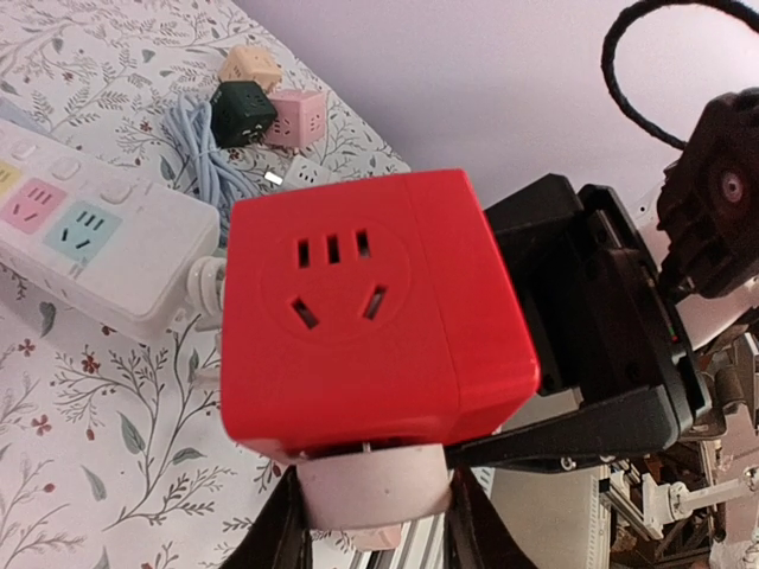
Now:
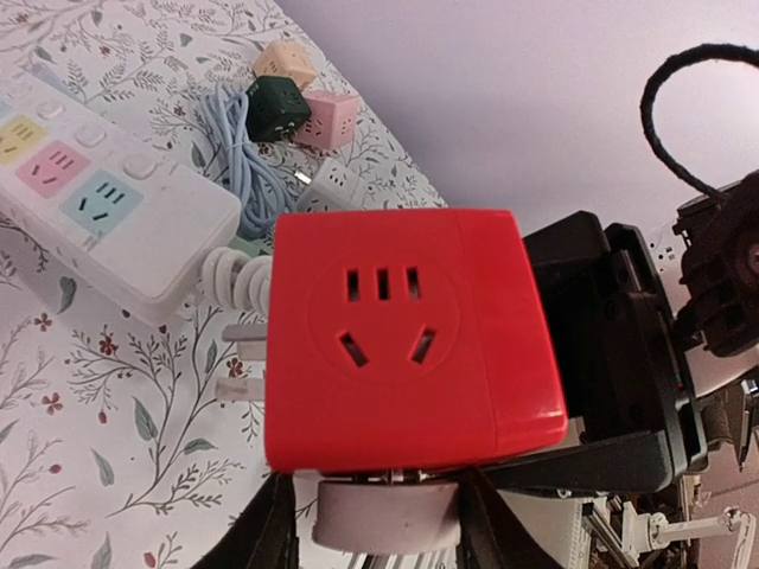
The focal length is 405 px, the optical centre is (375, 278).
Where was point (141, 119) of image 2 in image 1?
[108, 139]
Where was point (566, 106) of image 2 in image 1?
[542, 78]
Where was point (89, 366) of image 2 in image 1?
[74, 386]
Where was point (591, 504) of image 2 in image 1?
[607, 480]
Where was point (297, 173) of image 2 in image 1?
[267, 175]
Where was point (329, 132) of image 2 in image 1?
[297, 130]
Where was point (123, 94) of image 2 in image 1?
[89, 117]
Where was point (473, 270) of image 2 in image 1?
moved
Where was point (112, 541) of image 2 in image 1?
[109, 554]
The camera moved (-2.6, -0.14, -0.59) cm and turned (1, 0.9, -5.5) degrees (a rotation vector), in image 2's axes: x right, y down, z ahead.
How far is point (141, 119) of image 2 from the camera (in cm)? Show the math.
Match in image 1: (108, 139)
Lens distortion: too large to triangulate
Depth by eye: about 32.2 cm
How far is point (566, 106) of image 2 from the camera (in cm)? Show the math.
Match in image 1: (542, 78)
Lens distortion: too large to triangulate
Depth by eye: about 59.9 cm
